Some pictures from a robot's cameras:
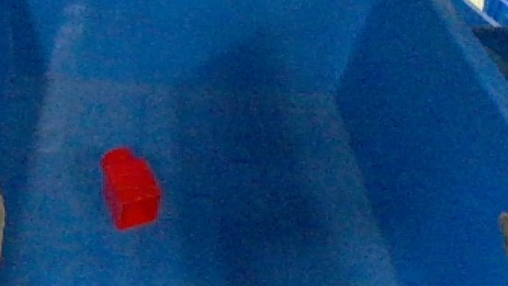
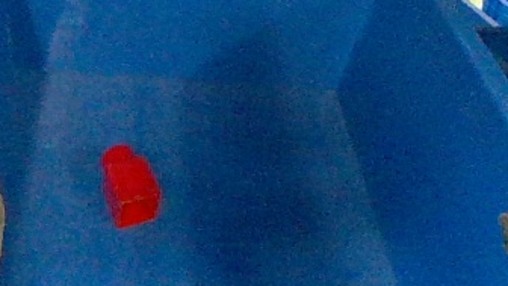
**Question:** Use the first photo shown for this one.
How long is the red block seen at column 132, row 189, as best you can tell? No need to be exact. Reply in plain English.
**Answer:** 6 centimeters, roughly.

